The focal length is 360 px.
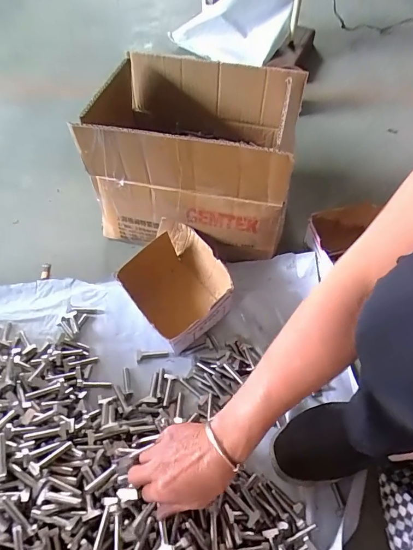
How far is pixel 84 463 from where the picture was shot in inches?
18.05

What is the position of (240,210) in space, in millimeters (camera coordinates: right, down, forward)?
(56, -107, 601)

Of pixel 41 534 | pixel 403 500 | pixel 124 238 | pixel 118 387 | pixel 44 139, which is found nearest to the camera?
pixel 41 534

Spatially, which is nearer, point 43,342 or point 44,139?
point 43,342

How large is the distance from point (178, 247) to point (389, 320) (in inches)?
20.37

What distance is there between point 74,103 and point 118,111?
0.247 metres

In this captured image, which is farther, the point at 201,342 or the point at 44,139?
the point at 44,139

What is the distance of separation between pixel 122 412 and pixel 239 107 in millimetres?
574

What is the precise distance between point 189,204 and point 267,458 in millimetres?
406

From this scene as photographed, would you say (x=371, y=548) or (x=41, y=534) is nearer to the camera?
(x=41, y=534)

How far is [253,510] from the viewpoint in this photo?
0.467 metres

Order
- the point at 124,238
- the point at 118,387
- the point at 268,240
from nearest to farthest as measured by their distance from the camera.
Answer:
the point at 118,387
the point at 268,240
the point at 124,238

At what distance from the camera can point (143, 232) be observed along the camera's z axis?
699mm

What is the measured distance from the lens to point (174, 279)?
0.690m

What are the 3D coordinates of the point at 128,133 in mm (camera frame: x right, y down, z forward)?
(-109, -197, 508)

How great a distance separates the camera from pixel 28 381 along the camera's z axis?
1.784 feet

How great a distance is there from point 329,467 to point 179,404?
0.225 meters

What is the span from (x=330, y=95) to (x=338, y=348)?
0.951 meters

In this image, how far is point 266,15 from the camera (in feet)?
3.373

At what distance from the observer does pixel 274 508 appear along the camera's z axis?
483 mm

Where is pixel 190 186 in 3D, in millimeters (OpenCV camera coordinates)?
(-25, -144, 593)

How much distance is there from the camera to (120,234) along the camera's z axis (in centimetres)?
72.8

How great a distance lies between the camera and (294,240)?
891 mm
